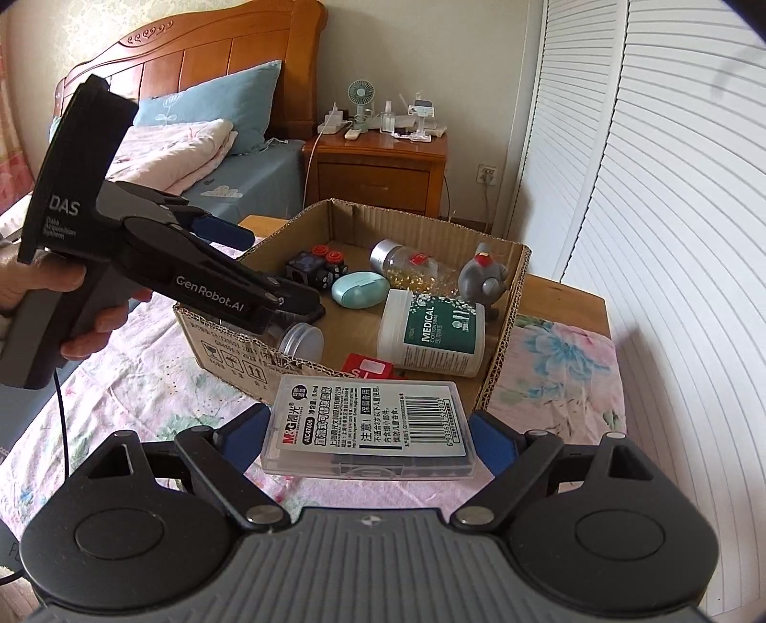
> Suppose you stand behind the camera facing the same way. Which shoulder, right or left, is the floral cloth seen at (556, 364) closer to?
right
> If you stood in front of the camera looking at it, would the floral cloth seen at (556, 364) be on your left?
yes
